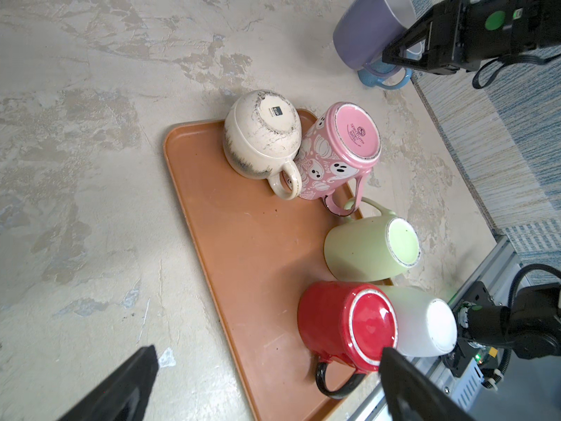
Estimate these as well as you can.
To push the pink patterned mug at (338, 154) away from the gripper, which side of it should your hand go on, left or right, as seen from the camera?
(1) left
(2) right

1

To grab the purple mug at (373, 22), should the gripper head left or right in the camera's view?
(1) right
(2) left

1

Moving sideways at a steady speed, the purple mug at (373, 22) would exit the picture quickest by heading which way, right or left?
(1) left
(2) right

2

